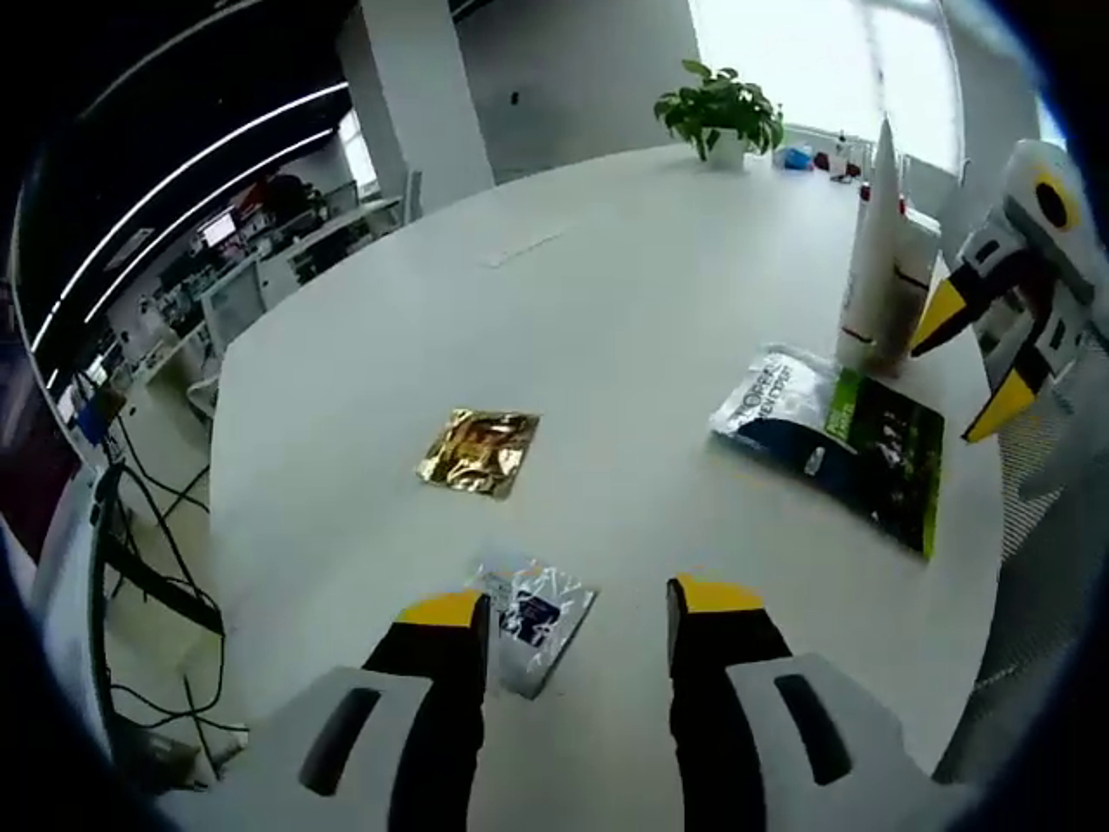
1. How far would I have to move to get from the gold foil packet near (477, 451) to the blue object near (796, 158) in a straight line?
1394 millimeters.
